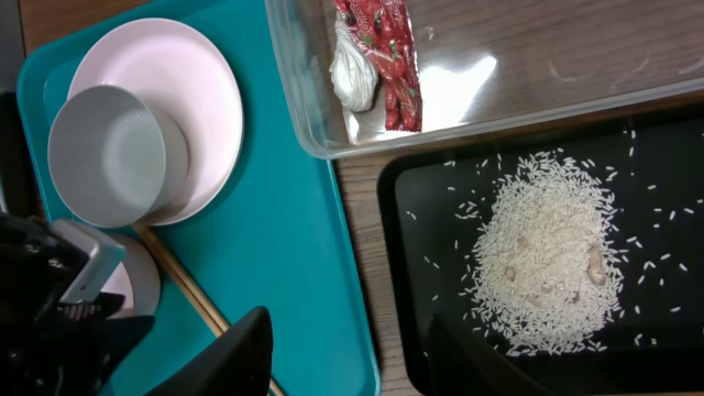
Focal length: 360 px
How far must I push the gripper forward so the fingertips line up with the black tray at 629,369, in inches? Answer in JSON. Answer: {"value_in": 4.6}
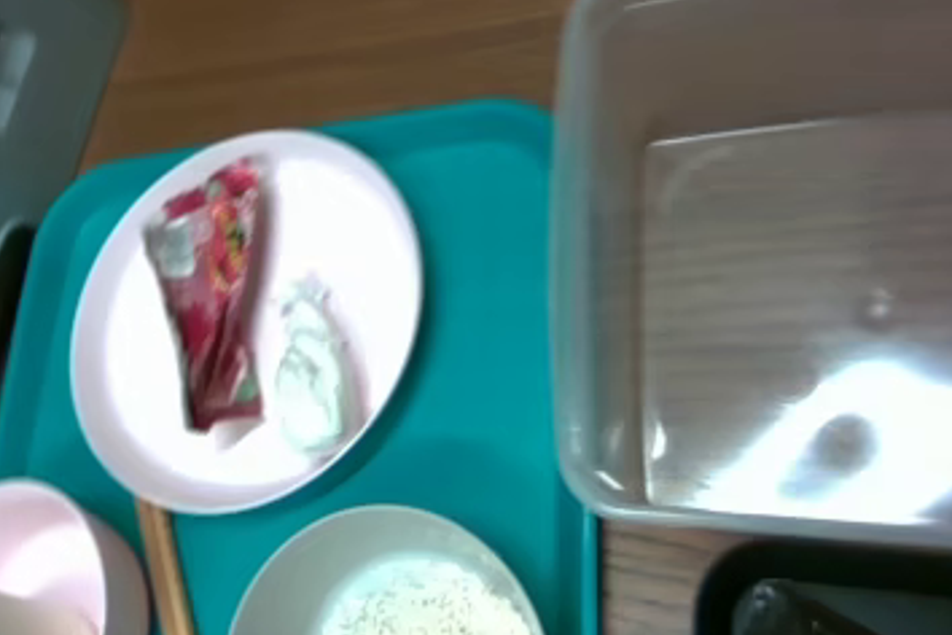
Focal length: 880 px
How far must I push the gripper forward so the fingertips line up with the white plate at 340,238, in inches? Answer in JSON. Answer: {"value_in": 12.5}
